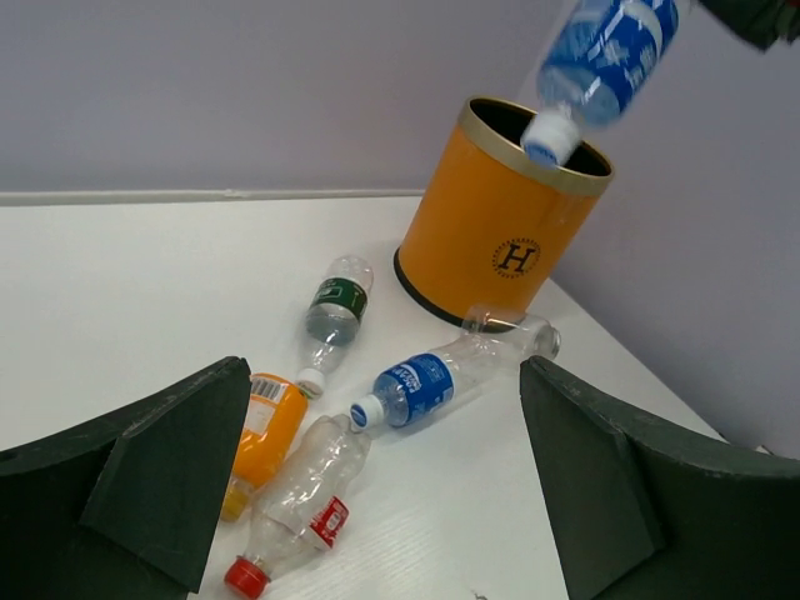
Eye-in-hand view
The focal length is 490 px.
- If the camera turned away from the orange bottle at (276,411) by mistake, from which edge of the view would the orange bottle at (276,411) leave, left or right?
- Left.
- Which direction, left or right, in the image should the orange bottle at (276,411) be carried to place it onto the blue-labelled bottle at (613,43)?
- Right.
- If this picture were rotated 90 degrees counterclockwise, which of the blue-labelled bottle at (613,43) or the orange bottle at (276,411) would be further left?
- The blue-labelled bottle.
- Swiping the blue-labelled bottle at (613,43) toward the gripper: right or left, from the camera's view?
- Left.
